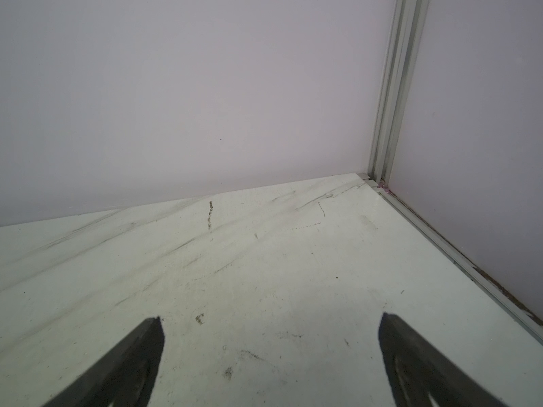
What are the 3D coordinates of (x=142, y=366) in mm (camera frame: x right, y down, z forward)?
(-46, 54, 82)

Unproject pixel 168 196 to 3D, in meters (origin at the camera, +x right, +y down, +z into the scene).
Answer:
(-0.189, -0.012, 0.415)

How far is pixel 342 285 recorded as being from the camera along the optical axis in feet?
0.813

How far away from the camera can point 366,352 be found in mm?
195

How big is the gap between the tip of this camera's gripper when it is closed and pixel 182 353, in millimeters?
149

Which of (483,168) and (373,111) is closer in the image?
(483,168)

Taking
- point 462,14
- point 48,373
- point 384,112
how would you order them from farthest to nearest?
point 384,112 → point 462,14 → point 48,373

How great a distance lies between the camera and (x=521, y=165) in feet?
0.802

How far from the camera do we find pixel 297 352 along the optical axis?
0.647 feet

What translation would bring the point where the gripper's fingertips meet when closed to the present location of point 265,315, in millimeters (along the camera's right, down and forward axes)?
(-4, 54, 129)

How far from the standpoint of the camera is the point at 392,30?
0.356 meters

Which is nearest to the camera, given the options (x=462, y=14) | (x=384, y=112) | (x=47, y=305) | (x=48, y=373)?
(x=48, y=373)

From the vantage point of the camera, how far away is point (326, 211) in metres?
0.354

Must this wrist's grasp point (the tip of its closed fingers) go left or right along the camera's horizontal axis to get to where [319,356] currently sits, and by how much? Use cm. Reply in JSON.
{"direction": "right", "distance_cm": 4.2}

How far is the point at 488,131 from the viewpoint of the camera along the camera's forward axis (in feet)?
0.885

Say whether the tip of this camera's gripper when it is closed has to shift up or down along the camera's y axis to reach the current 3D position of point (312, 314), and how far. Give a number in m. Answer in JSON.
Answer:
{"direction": "down", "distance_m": 0.052}

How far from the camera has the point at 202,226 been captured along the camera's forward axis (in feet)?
1.106

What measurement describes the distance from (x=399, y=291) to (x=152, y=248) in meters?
0.299

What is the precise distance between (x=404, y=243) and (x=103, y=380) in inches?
12.31

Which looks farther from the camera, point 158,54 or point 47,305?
point 158,54

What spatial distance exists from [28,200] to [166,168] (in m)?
0.229

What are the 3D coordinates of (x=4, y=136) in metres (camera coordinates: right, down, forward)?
(-0.390, -0.092, 0.324)

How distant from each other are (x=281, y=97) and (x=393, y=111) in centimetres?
19.5

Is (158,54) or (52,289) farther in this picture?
(158,54)

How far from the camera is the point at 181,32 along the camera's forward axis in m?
0.305

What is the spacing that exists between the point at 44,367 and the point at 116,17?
36.7 cm

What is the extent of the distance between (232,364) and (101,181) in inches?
13.99
